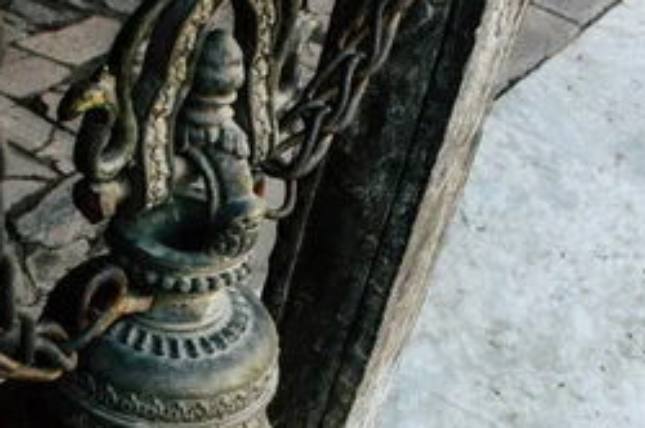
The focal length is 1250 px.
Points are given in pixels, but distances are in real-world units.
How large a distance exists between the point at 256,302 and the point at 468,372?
105 inches

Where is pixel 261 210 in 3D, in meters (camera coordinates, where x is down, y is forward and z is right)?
(0.00, 1.25, -0.06)

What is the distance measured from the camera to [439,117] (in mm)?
1853

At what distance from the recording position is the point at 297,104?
5.11 feet

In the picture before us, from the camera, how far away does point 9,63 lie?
470 cm

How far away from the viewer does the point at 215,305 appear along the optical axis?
129cm

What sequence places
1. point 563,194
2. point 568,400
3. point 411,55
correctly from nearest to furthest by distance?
point 411,55 < point 568,400 < point 563,194

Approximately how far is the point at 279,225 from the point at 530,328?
2.31 m

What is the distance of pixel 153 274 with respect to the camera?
121cm

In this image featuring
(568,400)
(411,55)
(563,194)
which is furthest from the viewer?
(563,194)

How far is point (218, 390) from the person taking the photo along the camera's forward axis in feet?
4.05

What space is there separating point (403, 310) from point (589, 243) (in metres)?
2.73

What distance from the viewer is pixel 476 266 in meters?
4.45

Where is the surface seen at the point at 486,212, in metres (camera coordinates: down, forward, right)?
(0.00, 4.73, 0.60)

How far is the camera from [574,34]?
623 cm

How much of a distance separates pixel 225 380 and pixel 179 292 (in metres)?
0.10

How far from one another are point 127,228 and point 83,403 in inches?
7.1

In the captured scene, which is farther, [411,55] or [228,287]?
[411,55]

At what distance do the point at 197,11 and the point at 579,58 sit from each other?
4999 millimetres

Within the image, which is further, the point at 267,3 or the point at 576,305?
the point at 576,305

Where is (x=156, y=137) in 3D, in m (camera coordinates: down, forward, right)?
(-0.08, 1.25, -0.17)

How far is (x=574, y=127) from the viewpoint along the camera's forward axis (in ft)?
17.8

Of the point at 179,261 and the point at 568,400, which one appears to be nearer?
the point at 179,261
